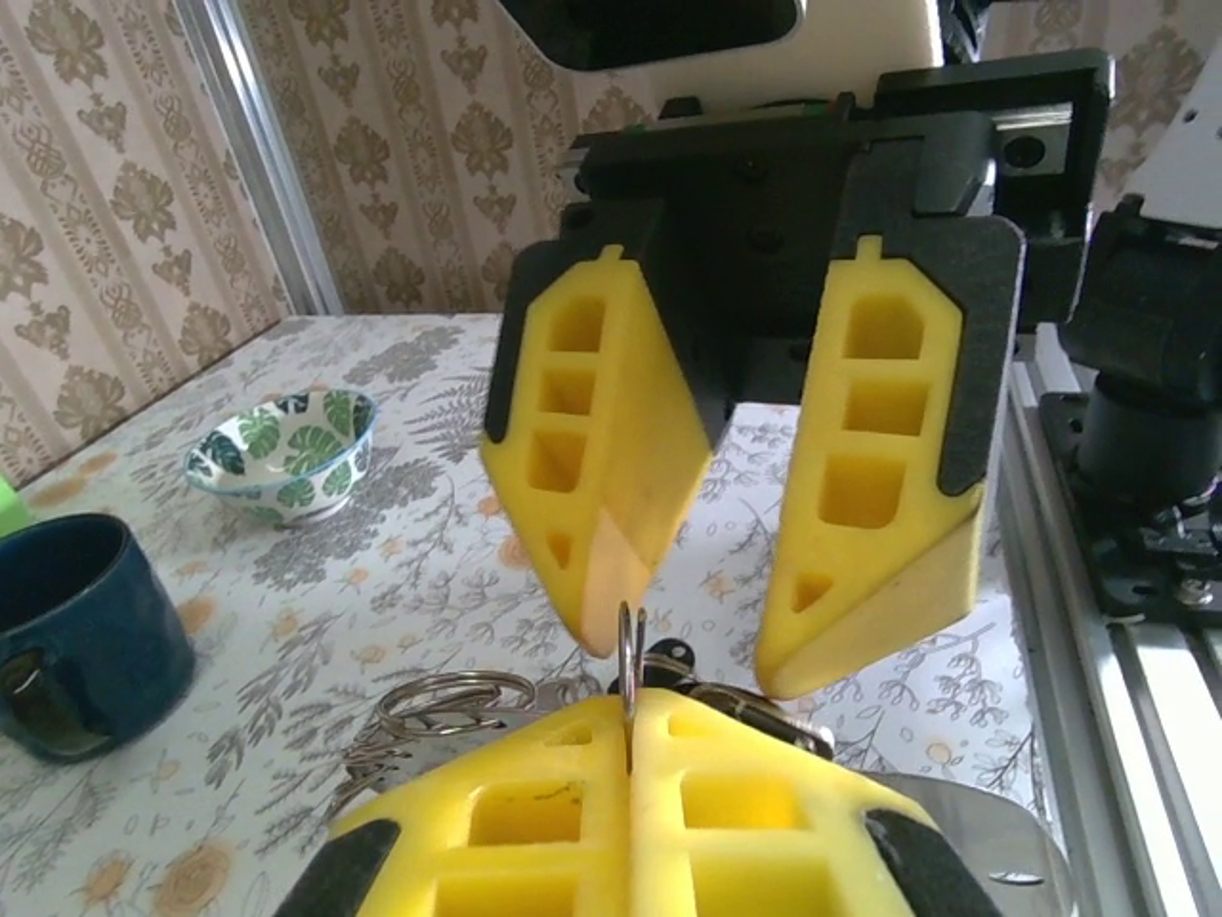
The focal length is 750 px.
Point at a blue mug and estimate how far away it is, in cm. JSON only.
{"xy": [96, 648], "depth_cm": 32.3}
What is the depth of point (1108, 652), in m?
0.325
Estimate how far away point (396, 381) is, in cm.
66.0
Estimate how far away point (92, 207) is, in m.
0.641
